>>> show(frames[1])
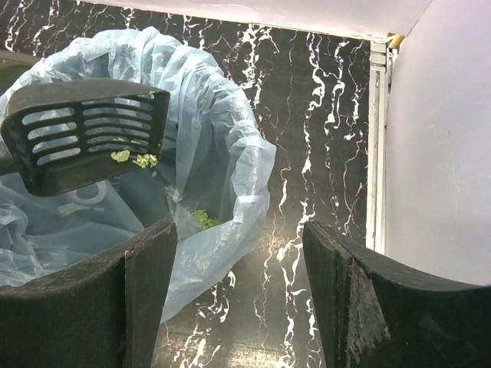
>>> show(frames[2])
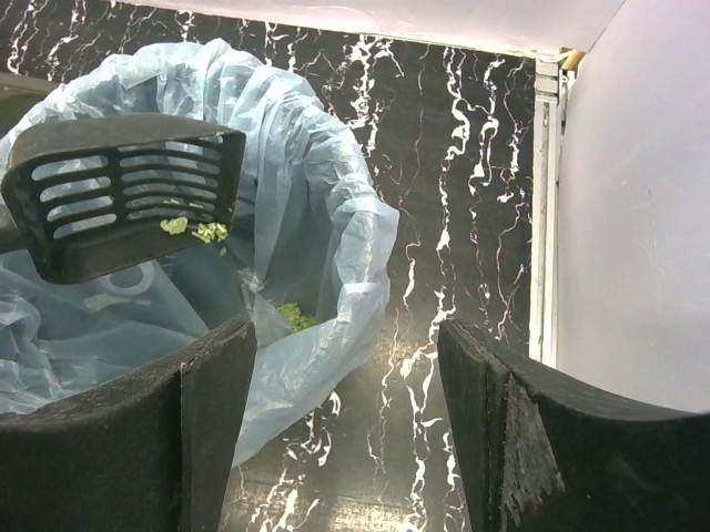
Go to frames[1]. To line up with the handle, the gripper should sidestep left.
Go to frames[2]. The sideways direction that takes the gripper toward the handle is left.
